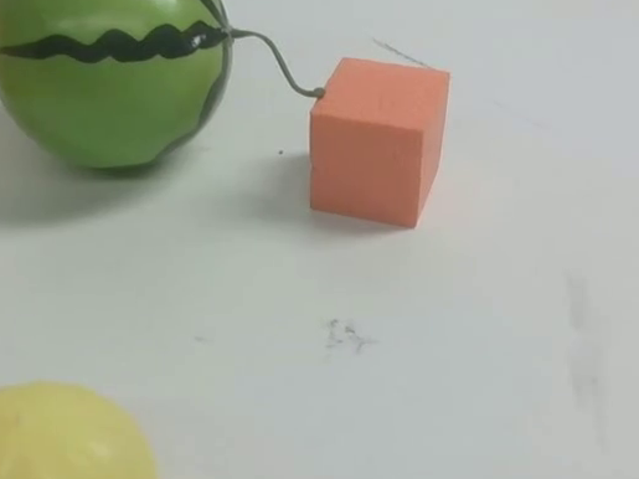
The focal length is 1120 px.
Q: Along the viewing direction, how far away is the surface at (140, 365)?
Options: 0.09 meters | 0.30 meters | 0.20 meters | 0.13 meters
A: 0.30 meters
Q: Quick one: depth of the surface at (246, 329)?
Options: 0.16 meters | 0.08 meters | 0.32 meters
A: 0.32 meters
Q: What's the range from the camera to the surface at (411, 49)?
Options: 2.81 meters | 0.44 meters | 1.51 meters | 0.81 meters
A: 0.44 meters
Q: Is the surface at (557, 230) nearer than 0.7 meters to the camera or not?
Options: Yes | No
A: Yes
